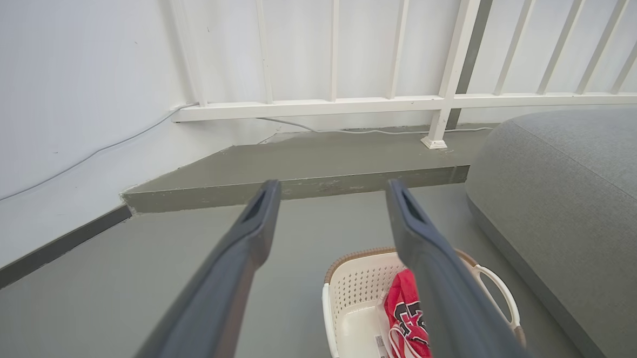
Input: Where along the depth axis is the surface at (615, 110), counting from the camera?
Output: about 53.9 centimetres
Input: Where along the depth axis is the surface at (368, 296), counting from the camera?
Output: about 54.1 centimetres
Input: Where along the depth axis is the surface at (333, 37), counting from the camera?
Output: about 71.2 centimetres
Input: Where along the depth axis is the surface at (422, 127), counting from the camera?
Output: about 109.7 centimetres
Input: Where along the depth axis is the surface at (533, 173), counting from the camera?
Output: about 48.5 centimetres
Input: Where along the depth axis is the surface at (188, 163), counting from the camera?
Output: about 84.8 centimetres
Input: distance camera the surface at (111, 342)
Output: about 48.7 centimetres
